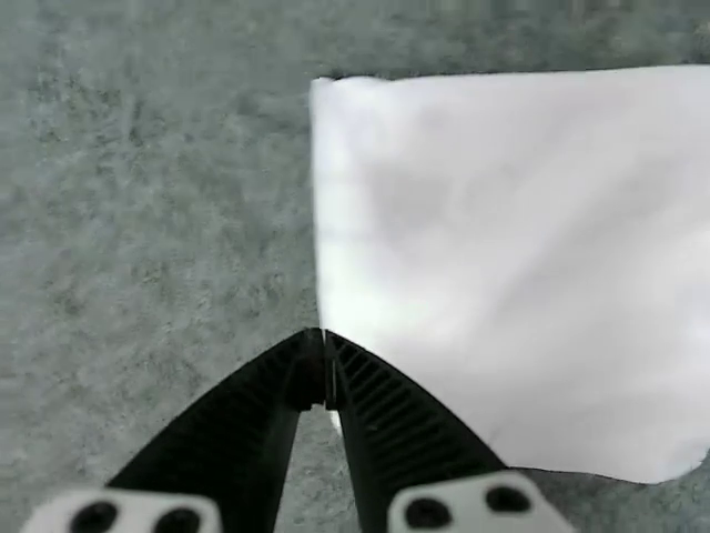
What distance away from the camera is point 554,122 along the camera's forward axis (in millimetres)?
189

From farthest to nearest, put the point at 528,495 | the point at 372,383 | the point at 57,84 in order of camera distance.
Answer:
the point at 57,84 → the point at 372,383 → the point at 528,495

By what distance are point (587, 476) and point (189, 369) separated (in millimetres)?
173

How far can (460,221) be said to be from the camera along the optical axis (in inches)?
7.41

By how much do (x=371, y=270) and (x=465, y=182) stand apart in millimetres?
49

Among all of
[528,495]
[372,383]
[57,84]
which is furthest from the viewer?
[57,84]

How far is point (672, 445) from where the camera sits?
0.208 metres

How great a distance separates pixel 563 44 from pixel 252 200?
130 millimetres

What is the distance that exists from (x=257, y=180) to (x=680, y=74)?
0.537 ft

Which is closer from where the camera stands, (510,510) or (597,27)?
(510,510)

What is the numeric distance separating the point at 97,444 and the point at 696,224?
24.9 centimetres

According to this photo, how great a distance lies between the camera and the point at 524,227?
193 mm

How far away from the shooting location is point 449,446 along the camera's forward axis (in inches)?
3.47

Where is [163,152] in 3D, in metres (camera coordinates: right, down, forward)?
(-0.065, -0.040, 0.186)

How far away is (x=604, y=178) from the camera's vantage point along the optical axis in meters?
0.192

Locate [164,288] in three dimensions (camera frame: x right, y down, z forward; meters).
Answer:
(-0.068, 0.010, 0.193)

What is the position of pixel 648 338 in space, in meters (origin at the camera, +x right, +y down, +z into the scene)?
(0.121, 0.030, 0.199)

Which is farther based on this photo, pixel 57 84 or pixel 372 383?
pixel 57 84

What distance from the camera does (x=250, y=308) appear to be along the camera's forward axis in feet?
0.643

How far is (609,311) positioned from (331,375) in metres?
0.134

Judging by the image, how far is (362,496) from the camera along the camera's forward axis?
3.45 inches

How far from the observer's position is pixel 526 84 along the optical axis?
187mm
